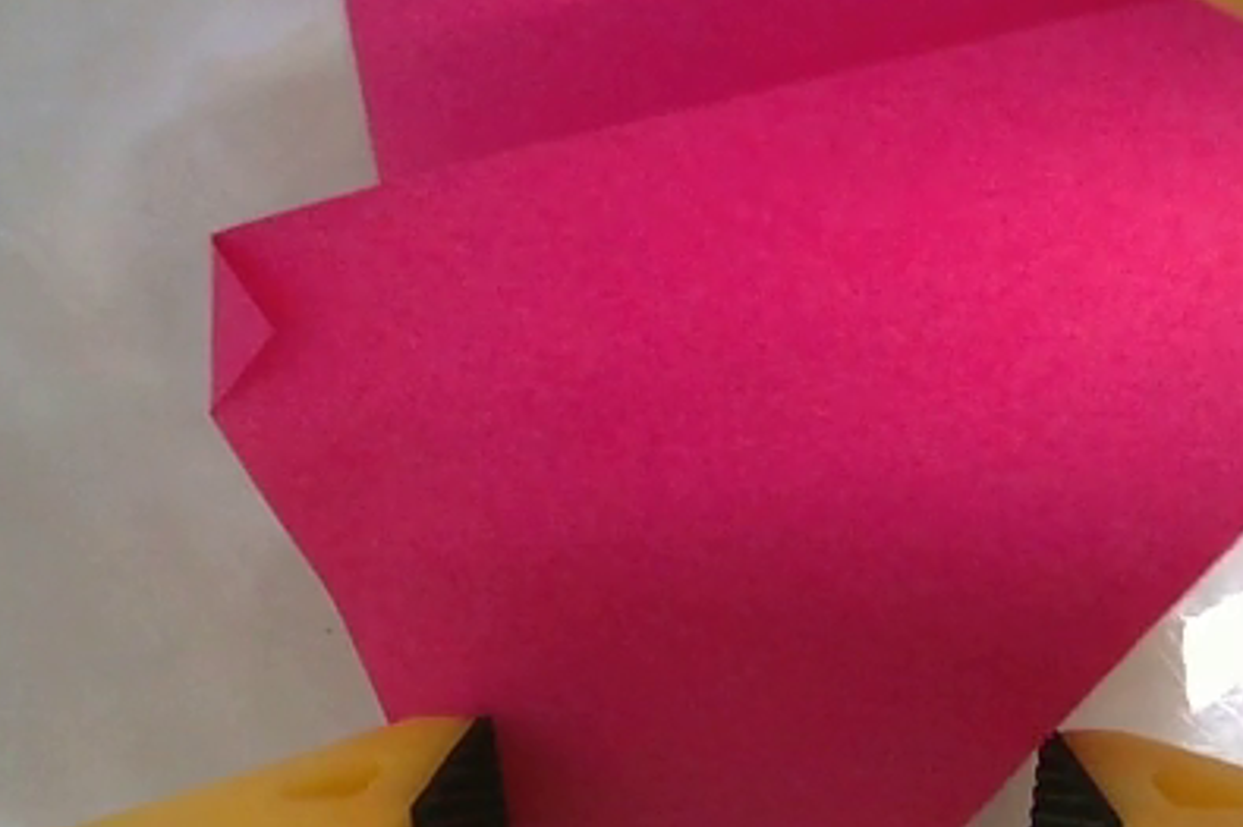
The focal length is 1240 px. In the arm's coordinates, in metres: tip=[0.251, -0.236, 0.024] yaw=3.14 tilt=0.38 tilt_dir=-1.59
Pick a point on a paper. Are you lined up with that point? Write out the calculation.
Paper: at (813, 510)
Where the gripper would land: (769, 736)
Offset right in the picture ≈ 0.004 m
Offset up in the picture ≈ 0.020 m
Picture right, in the arm's axes = (cos(yaw), sin(yaw)) = (cos(3.14), sin(3.14)) = (-1.000, 0.002)
Picture up, in the arm's axes = (-sin(yaw), cos(yaw)) = (-0.002, -1.000)
Move = offset right · picture right + offset up · picture up = 0.004 · (-1.000, 0.002) + 0.020 · (-0.002, -1.000) = (-0.004, -0.020) m
Goal = tip + move = (0.251, -0.236) + (-0.004, -0.020) = (0.247, -0.256) m
Distance to move = √((-0.004)² + (-0.020)²) = 0.02040 m
Lined up (within 0.02 m)? 0.02040 ≥ 0.02, so no
